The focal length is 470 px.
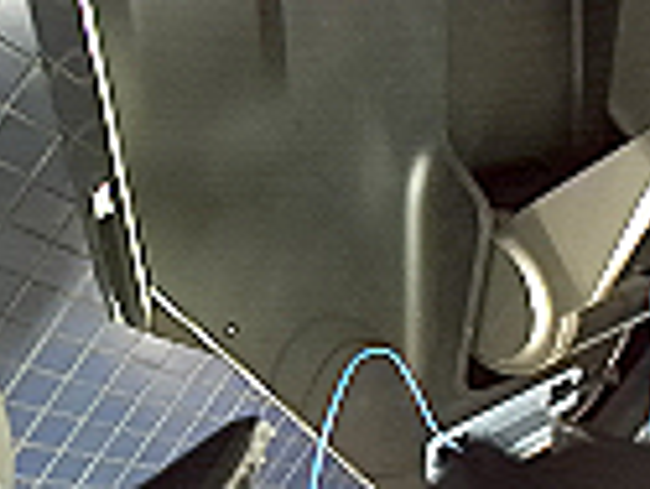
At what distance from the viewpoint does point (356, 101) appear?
0.973 feet

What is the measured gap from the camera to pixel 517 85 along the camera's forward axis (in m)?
0.401

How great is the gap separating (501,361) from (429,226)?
0.115 m

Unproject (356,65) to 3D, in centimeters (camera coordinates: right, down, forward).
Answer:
(1.9, -11.1, 29.1)

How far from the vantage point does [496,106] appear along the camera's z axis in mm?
392

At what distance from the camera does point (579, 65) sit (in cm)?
42.9

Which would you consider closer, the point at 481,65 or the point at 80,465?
the point at 481,65

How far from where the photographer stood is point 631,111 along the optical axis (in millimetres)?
439

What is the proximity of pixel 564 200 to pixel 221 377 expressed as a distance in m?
0.551

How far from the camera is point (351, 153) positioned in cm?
30.4

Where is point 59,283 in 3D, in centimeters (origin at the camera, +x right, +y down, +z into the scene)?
(-30.6, 4.5, 52.9)

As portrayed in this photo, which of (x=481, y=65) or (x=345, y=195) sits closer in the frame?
(x=345, y=195)

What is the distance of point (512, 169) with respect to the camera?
41.7cm

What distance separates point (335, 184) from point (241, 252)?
75 mm

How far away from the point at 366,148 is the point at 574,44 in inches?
10.11

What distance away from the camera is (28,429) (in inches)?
22.69

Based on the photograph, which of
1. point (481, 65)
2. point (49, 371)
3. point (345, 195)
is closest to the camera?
point (345, 195)
